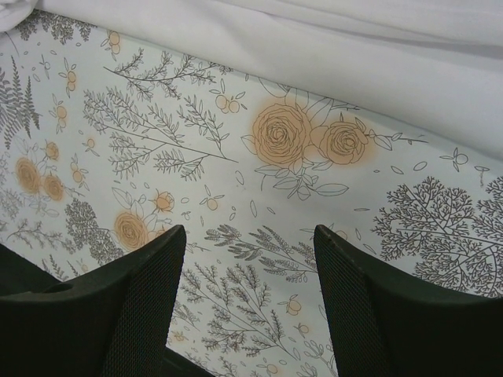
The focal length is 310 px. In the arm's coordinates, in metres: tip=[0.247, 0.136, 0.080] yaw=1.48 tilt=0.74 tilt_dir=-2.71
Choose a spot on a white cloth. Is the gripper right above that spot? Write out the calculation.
White cloth: at (441, 86)
Spot straight below the gripper: (292, 197)
Gap right in the image ~ 0.080 m
Gap up in the image ~ 0.071 m
Image right, in the arm's axes = (cos(yaw), sin(yaw)) = (cos(1.48), sin(1.48)) = (0.091, 0.996)
Image up, in the arm's axes = (-sin(yaw), cos(yaw)) = (-0.996, 0.091)
Move = gap right * image right + gap up * image up = 0.080 * (0.091, 0.996) + 0.071 * (-0.996, 0.091) = (-0.063, 0.086) m
Goal = tip + move = (0.247, 0.136) + (-0.063, 0.086) = (0.184, 0.222) m
Length of the move = sqrt((-0.063)**2 + 0.086**2) = 0.107 m
Lined up (within 0.02 m)? 0.107 >= 0.02, so no
